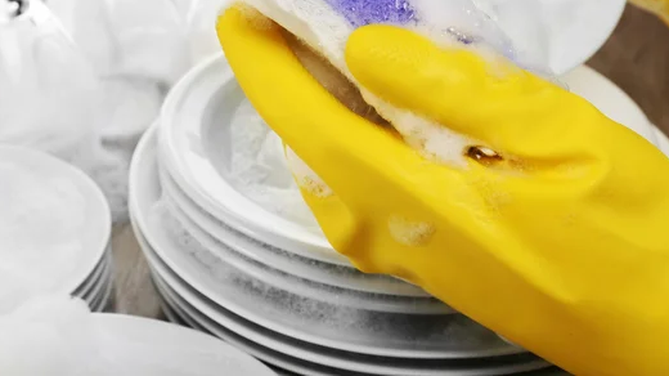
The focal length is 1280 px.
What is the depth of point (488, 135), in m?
0.416
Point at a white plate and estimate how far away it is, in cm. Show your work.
Position in the image: (209, 152)
Edges: (162, 164), (645, 117)
Size in the image = √((645 − 162)² + (164 − 117)²) = 485 px
Physical size ≈ 19.6 cm
Distance = focal length × physical size ÷ size in the image = 1280 × 19.6 ÷ 485 = 51.7 cm
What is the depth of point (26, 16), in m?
0.557
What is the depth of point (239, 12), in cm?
45.2
